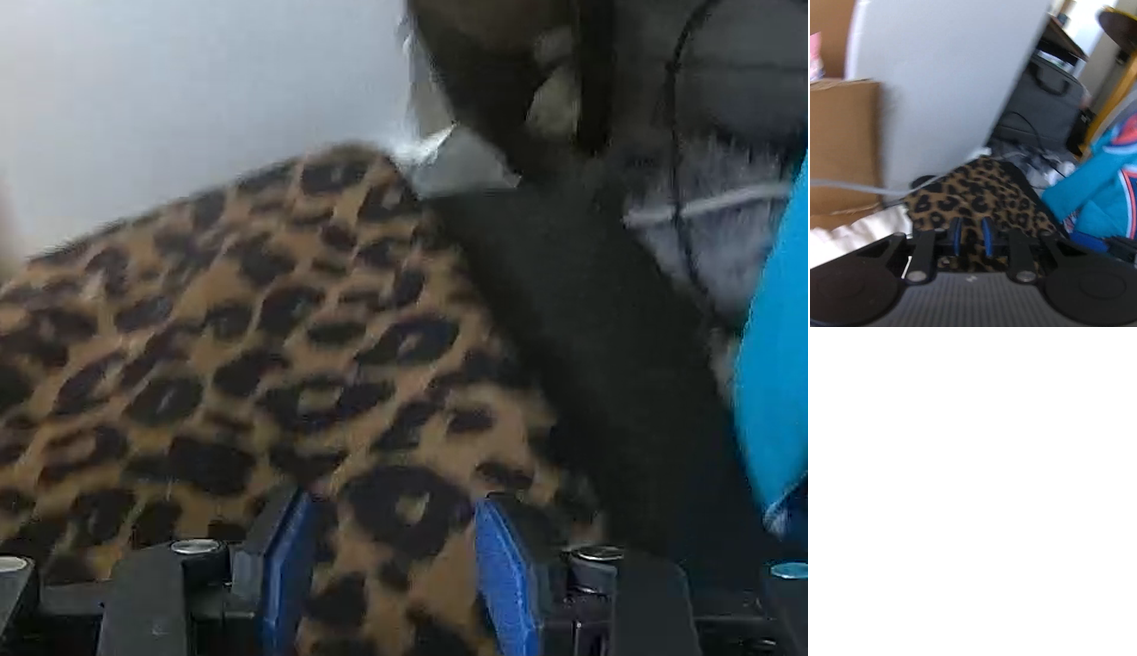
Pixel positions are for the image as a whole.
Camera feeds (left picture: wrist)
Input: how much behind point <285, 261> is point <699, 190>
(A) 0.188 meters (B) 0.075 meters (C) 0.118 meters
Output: (A) 0.188 meters
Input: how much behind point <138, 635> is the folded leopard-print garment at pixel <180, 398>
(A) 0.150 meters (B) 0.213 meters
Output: (A) 0.150 meters
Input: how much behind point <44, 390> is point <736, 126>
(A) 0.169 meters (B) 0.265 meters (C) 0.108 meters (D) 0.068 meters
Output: (B) 0.265 meters
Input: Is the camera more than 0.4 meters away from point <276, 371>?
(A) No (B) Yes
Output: (A) No
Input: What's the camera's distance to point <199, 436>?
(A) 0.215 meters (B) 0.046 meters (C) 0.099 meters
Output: (A) 0.215 meters
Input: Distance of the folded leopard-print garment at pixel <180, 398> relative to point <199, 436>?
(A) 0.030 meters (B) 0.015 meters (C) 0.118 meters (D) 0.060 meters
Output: (B) 0.015 meters
